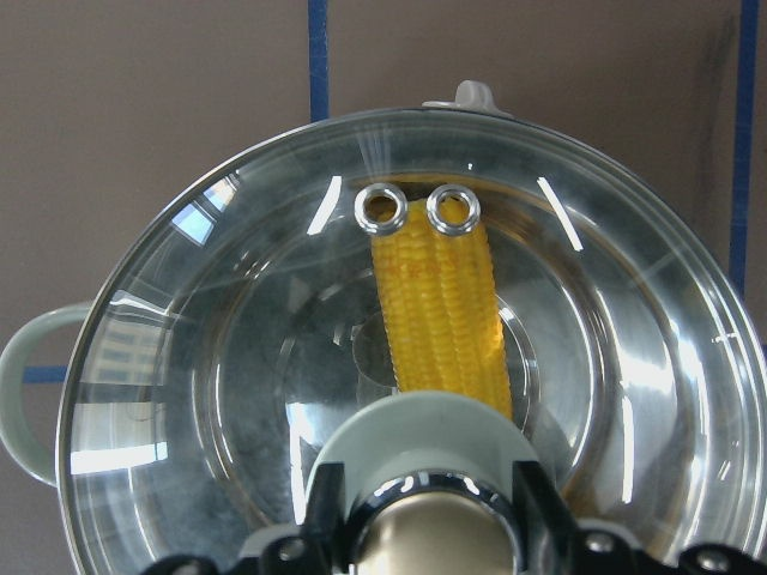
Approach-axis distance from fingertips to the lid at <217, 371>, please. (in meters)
0.085
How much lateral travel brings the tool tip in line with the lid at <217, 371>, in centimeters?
8.6 to the left
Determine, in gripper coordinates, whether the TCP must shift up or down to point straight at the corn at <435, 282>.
up
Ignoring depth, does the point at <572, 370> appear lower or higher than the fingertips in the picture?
Higher.
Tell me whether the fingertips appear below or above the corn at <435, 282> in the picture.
Below.
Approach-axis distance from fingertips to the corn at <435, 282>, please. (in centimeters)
6.7
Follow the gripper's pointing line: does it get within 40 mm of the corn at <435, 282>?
No.
